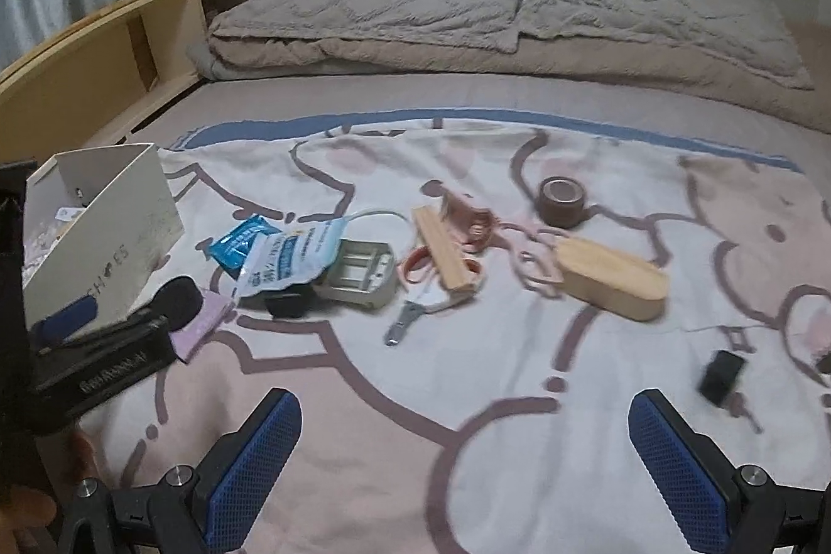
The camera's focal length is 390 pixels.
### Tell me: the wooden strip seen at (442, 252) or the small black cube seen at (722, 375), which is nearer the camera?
small black cube

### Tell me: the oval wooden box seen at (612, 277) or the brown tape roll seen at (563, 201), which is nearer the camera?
oval wooden box

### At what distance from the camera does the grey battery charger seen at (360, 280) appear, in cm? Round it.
27

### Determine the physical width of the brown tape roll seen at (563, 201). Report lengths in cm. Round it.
4

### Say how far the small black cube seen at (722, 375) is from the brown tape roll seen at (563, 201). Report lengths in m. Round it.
0.18

